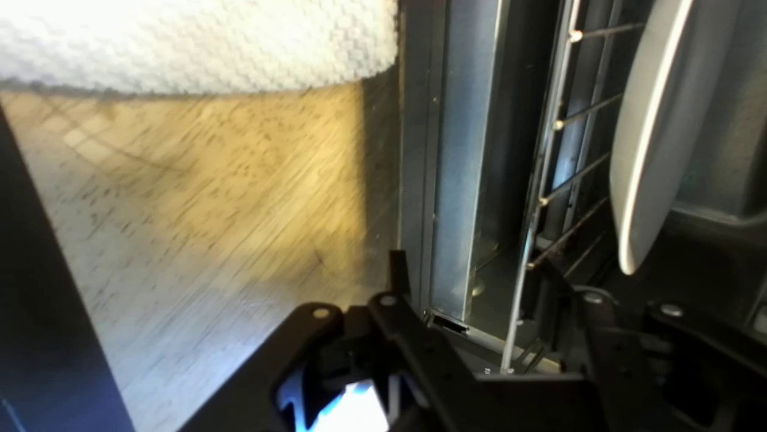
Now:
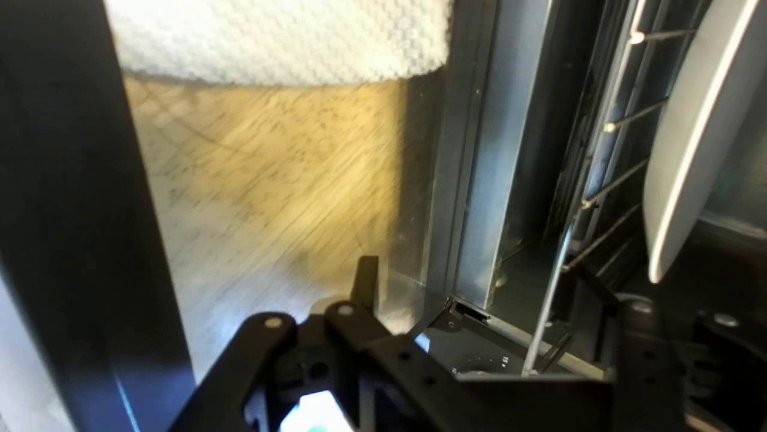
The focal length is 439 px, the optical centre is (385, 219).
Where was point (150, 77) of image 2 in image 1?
[51, 90]
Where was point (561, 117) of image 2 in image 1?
[527, 118]
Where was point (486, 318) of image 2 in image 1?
[465, 329]
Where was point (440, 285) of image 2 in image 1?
[415, 298]
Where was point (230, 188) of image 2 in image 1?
[164, 209]
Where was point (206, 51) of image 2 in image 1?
[112, 58]
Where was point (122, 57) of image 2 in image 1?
[6, 67]
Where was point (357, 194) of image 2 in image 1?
[313, 207]
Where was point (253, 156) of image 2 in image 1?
[188, 173]
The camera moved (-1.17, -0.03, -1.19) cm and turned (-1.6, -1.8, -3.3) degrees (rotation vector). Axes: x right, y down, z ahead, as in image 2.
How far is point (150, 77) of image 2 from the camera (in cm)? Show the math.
Same point in image 1: (51, 90)
Lens distortion: small
Without the rotation = (51, 90) rotated by (1.6, 1.8, 3.3) degrees = (77, 61)
Shift in x = 77 − 150 = -73 px
Pixels from centre = 77 − 385 = -308 px
Depth = (focal length × move right − pixels from centre × move ahead) / shift = (439 × (-1.17) − (-308) × (-1.19)) / (-73) = (-513.63 − 366.52) / (-73) = -880.15 / (-73) = 12.1 cm
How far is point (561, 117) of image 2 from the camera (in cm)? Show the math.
Same point in image 1: (527, 118)
Lens distortion: small
Without the rotation = (527, 118) rotated by (1.6, 1.8, 3.3) degrees = (549, 113)
Shift in x = 549 − 561 = -12 px
Pixels from centre = 549 − 385 = 164 px
Depth = (focal length × move right − pixels from centre × move ahead) / shift = (439 × (-1.17) − 164 × (-1.19)) / (-12) = (-513.63 − (-195.16)) / (-12) = -318.47 / (-12) = 26.5 cm
